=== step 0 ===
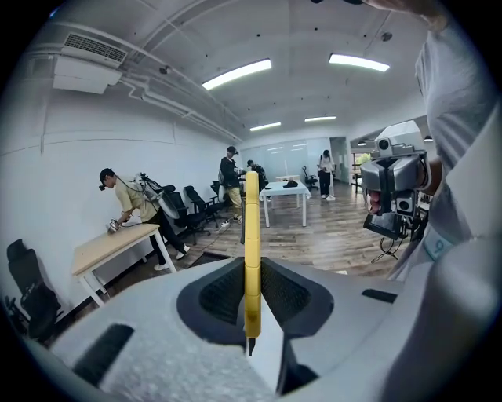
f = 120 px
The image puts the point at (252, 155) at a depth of 18.9 ft.
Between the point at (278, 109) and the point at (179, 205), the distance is 17.3 ft.
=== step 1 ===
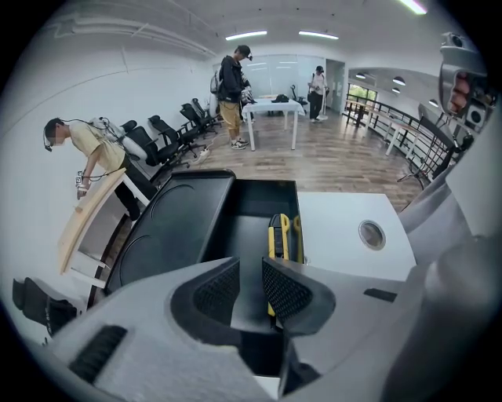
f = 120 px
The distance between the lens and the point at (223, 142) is 8.4 ft.
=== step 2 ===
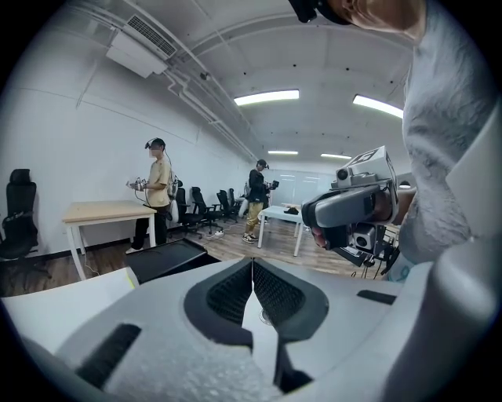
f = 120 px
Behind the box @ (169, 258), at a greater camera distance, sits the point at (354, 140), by 11.2 ft.
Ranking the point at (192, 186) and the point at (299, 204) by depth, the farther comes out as the point at (299, 204).
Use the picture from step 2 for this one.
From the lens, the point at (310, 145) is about 16.9 ft away.
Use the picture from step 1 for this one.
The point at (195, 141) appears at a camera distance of 9.5 ft.
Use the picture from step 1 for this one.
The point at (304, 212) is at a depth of 0.8 ft.
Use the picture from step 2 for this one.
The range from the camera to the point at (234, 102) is 6.8 ft.
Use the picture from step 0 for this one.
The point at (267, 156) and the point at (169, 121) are 14.5 ft apart.
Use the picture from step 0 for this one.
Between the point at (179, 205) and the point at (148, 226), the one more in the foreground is the point at (148, 226).
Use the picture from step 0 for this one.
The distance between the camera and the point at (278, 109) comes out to 14.2 ft.
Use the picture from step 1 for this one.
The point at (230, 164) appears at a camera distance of 6.2 ft.
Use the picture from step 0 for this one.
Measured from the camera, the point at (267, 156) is 18.5 ft away.
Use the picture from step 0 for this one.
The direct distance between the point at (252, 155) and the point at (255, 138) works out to 2.8 ft.
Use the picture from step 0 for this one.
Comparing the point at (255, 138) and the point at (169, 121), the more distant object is the point at (255, 138).
